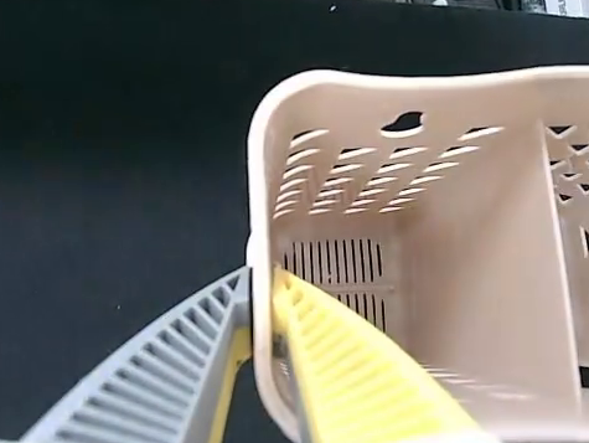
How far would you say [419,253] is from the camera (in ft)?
0.80

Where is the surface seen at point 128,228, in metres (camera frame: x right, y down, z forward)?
(-0.079, 0.004, 0.269)

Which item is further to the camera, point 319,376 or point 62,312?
point 62,312

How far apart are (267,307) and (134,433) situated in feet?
0.14

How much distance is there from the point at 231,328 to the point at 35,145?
209mm

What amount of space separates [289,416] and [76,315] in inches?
6.73

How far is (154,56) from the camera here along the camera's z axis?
292 millimetres

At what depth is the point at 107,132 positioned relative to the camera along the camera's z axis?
0.922ft

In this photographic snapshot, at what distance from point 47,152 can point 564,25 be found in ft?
0.93

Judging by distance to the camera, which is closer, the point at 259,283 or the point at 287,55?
the point at 259,283

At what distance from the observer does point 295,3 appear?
0.31m

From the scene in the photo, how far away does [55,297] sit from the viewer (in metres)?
0.26

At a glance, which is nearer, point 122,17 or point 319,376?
point 319,376

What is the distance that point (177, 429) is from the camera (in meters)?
0.09

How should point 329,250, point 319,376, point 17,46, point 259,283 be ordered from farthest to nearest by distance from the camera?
point 17,46
point 329,250
point 259,283
point 319,376

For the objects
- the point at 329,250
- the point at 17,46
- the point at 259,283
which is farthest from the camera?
the point at 17,46

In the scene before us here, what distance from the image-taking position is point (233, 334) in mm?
115

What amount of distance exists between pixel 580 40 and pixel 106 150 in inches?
10.33

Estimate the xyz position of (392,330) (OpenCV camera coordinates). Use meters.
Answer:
(0.043, 0.047, 0.249)

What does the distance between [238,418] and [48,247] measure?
0.386 ft

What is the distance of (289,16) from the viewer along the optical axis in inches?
11.94

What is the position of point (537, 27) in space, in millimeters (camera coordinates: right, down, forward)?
(135, -107, 310)

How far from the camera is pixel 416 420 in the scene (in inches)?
3.36
